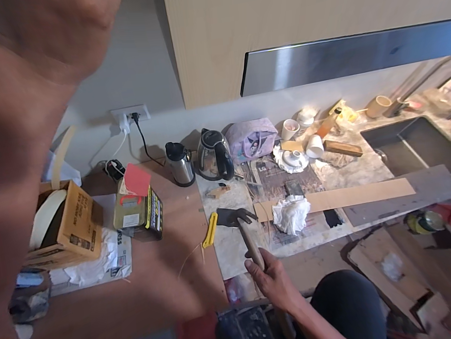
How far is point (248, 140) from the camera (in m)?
0.849
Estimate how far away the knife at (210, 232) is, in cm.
79.6
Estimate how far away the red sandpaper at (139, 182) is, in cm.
61.5
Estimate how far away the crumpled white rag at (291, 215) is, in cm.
81.6
